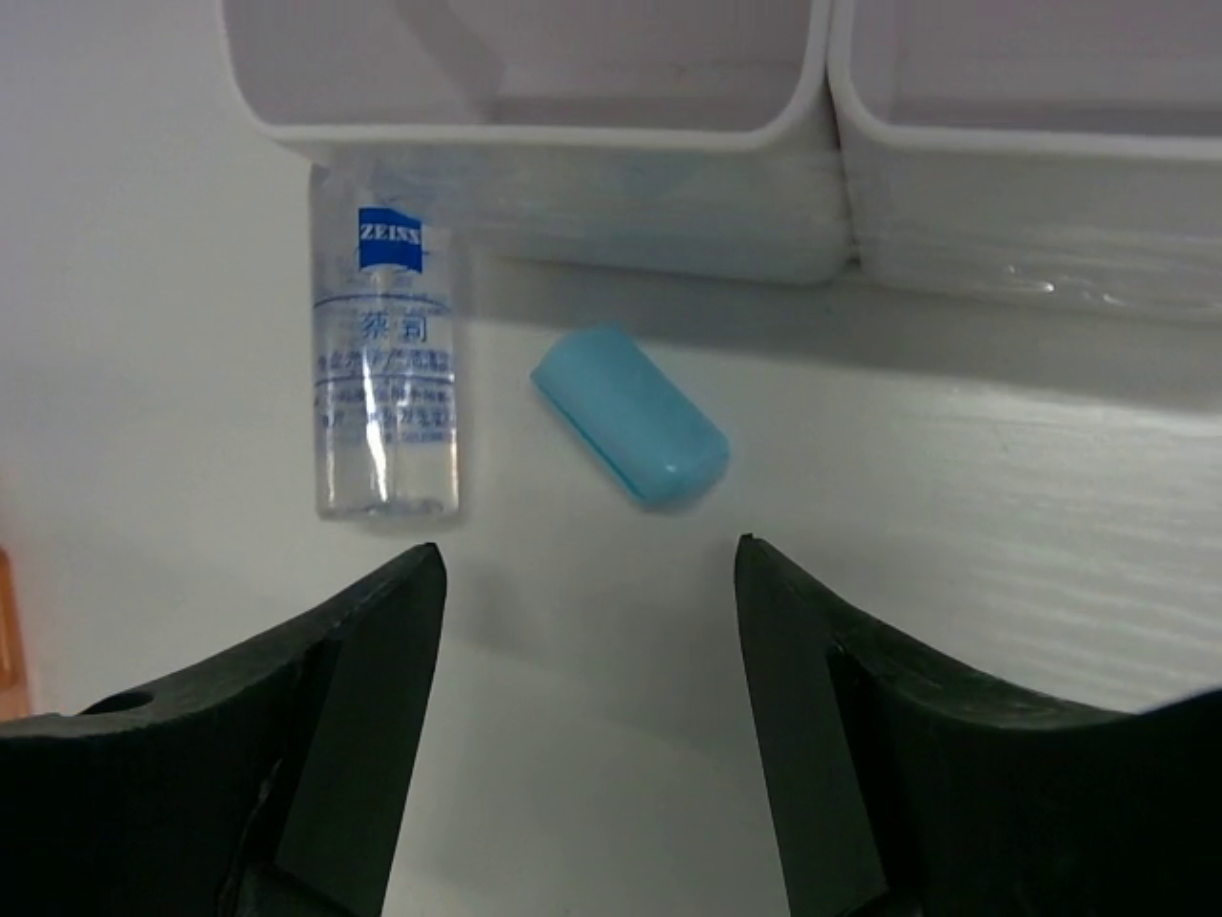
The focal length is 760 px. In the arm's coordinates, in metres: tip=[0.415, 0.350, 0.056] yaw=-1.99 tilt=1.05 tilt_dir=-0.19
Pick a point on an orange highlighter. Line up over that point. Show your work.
Orange highlighter: at (14, 698)
Going straight down, the gripper lands at: (627, 561)
Gap right in the picture ≈ -0.207 m
Gap up in the picture ≈ -0.042 m
Picture right, in the arm's axes = (cos(yaw), sin(yaw)) = (cos(-1.99), sin(-1.99)) = (-0.407, -0.913)
Picture up, in the arm's axes = (-sin(yaw), cos(yaw)) = (0.913, -0.407)
Move = gap right × picture right + gap up × picture up = -0.207 × (-0.407, -0.913) + (-0.042) × (0.913, -0.407) = (0.046, 0.206) m
Goal = tip + move = (0.415, 0.350) + (0.046, 0.206) = (0.461, 0.556) m
Length of the move = √(0.046² + 0.206²) = 0.211 m
Already lined up (within 0.02 m)? 0.211 ≥ 0.02, so no
